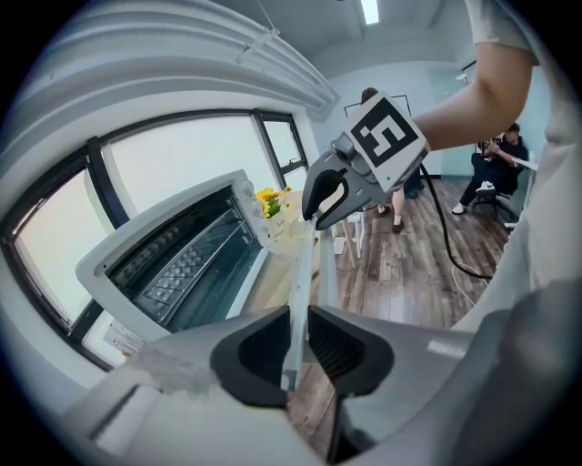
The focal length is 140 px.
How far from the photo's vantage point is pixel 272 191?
1.788ft

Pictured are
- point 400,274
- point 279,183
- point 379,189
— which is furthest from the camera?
point 279,183

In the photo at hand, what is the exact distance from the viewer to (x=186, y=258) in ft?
1.286

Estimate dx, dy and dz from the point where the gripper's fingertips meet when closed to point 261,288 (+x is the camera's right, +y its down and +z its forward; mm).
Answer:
(-91, 81, 225)

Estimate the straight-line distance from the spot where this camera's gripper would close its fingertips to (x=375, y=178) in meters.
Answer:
0.151

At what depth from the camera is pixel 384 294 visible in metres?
0.856

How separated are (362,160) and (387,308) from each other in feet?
3.348

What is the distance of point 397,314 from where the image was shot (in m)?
0.700

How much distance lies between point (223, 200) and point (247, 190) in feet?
0.239

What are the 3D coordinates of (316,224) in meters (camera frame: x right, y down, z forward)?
(0.035, -0.019, 0.217)

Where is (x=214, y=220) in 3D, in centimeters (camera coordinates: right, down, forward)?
(-18.5, -3.7, 29.2)

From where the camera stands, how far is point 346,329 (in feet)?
0.216

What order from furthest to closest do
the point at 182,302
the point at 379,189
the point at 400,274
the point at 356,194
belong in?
the point at 400,274, the point at 182,302, the point at 356,194, the point at 379,189

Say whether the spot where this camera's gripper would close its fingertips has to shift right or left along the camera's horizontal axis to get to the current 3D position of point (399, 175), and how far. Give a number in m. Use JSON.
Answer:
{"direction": "right", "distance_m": 0.091}

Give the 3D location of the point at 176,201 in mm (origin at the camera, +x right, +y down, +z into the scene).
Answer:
(-187, -56, 177)

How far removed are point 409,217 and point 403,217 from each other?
0.080 meters

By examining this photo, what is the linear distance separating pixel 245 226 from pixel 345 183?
30.4 centimetres

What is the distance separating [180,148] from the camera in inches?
32.45

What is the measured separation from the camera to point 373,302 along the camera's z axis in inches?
33.27

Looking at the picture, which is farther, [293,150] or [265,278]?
[293,150]

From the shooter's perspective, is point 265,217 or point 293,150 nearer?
point 265,217

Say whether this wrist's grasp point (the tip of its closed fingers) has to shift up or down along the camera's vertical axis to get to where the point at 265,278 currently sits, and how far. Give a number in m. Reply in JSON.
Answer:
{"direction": "down", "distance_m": 0.061}

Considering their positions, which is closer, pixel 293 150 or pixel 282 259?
pixel 282 259

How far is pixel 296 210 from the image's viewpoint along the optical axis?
2.327 feet

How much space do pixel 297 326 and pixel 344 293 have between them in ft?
3.442

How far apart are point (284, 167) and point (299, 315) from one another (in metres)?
2.021

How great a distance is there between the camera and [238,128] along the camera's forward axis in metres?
1.242
